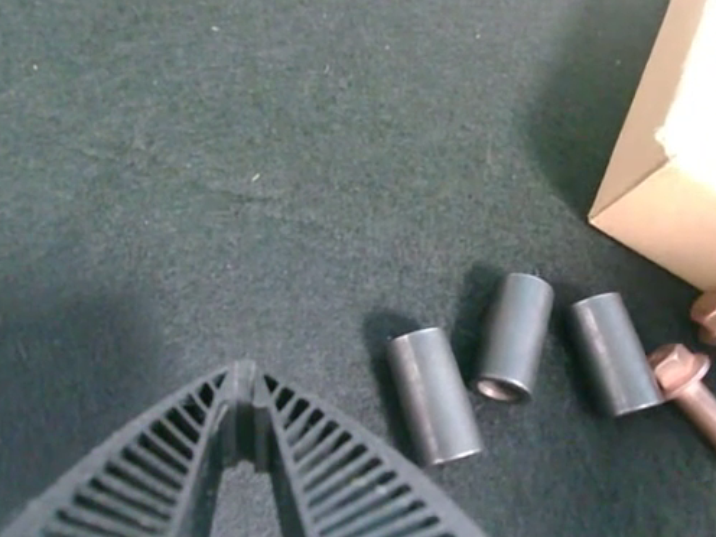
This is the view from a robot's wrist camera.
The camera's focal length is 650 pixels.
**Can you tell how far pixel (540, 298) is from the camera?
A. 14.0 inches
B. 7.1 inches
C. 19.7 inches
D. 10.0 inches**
B

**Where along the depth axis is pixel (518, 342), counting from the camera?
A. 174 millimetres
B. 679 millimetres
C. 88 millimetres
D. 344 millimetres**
A

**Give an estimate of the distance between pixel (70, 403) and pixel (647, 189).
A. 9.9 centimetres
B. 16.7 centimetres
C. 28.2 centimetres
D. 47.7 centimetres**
B

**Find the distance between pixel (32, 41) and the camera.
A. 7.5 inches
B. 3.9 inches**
A

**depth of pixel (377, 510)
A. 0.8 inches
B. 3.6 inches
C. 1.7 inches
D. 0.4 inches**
B

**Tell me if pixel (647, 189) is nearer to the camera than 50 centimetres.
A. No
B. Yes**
B

